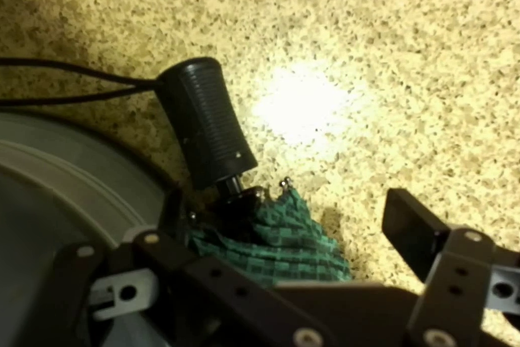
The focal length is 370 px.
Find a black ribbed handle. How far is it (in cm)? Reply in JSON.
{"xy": [193, 92], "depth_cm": 16.8}
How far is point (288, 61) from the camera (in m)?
0.208
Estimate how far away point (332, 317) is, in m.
0.085
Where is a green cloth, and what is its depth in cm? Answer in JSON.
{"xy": [298, 254], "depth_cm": 16.7}
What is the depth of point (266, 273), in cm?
16.4
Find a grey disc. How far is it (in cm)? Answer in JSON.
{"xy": [15, 186], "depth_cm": 13.0}
